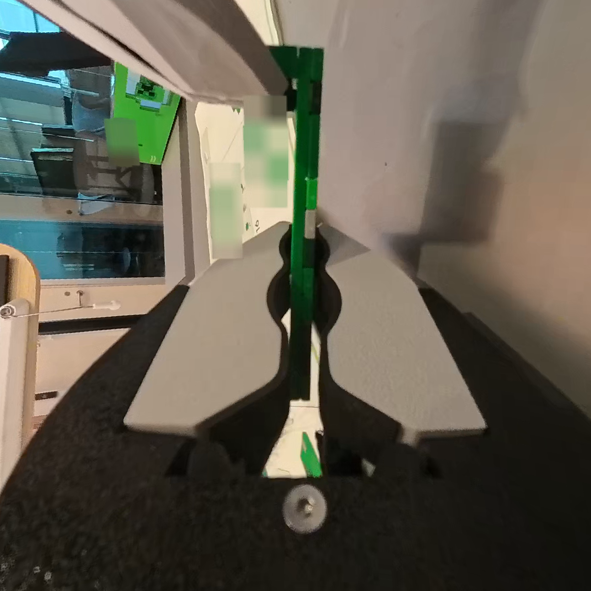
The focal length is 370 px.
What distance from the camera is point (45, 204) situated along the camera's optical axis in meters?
3.42

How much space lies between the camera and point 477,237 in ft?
0.34

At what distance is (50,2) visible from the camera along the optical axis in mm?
78

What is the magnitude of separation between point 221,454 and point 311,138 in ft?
0.24

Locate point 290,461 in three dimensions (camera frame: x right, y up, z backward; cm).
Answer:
(-0.2, -8.8, -21.2)

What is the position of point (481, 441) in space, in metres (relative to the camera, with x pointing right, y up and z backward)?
(0.031, -0.024, -0.065)

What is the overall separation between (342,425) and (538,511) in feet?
0.11

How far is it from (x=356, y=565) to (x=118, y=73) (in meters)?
0.48

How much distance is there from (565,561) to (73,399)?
7.8 cm

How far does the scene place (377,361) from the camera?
0.254 ft

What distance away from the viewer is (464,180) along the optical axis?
0.344ft

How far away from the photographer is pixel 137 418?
68mm

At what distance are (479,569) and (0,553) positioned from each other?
61 millimetres

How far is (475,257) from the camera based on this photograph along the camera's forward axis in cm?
10.4

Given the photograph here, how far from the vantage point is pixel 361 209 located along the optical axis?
14.8cm

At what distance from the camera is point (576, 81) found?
0.253 feet

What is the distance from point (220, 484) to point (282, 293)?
0.188 feet

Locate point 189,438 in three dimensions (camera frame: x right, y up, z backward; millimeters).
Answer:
(-18, -24, -66)
